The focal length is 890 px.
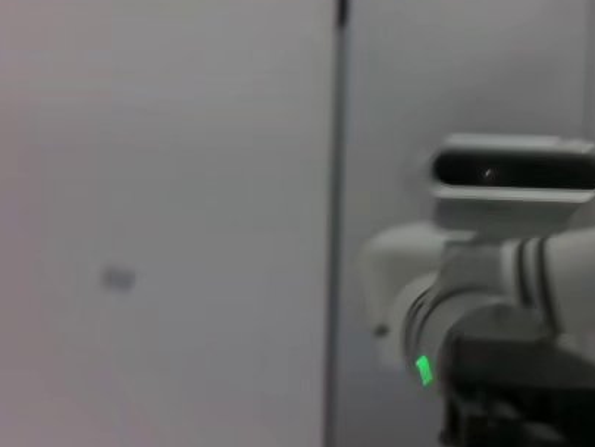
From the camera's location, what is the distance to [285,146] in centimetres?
85.5

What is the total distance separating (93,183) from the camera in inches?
32.08

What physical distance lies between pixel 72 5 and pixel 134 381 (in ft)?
1.15

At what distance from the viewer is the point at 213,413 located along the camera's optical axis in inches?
32.88

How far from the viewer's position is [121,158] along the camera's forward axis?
826 mm

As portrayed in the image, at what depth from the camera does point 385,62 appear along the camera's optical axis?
2.945 feet

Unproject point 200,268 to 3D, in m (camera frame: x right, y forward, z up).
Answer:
(-0.092, 0.845, -0.042)

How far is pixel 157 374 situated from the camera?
2.724 ft

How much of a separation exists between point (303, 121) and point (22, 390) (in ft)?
1.16

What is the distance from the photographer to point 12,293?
0.79 metres

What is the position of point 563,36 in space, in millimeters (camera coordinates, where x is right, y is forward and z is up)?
(278, 942, 196)

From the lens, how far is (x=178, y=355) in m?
0.84

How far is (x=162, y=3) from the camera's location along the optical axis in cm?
84.8

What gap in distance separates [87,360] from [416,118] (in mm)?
397

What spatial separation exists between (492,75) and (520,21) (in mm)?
66

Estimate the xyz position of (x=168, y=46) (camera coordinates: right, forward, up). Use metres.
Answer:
(-0.122, 0.847, 0.168)

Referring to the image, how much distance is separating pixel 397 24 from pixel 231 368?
37.9cm

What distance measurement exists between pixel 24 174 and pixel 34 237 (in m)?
0.06
